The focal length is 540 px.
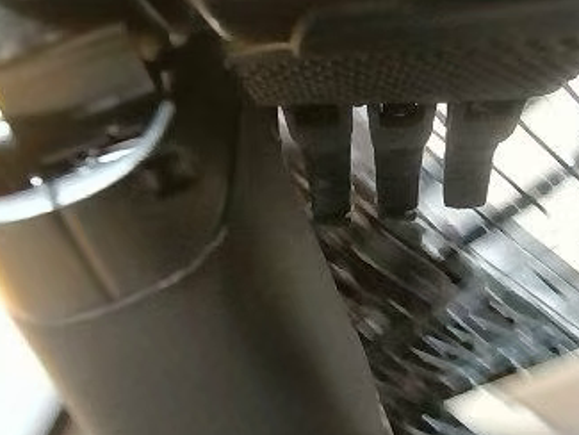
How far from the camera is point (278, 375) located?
0.066 meters

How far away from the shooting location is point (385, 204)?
0.487 ft

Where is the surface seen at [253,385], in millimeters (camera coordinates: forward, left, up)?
(65, 4, -21)

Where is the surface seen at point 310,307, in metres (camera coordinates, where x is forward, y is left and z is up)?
(0.070, -0.003, -0.012)

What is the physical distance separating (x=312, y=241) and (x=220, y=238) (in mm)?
18

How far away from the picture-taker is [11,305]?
0.060 meters

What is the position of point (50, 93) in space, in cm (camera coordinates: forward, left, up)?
(5.5, 2.2, 1.1)

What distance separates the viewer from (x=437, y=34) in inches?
2.33

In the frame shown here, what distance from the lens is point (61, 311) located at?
58mm

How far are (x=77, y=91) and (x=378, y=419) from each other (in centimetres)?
6.1

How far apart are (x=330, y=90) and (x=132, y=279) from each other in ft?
0.112

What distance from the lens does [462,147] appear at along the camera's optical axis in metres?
0.119

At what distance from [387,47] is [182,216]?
2.9 centimetres

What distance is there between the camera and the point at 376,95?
0.074 m

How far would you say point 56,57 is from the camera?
0.054 meters

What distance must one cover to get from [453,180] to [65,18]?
0.351 ft

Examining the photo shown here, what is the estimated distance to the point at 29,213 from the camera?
2.16 inches
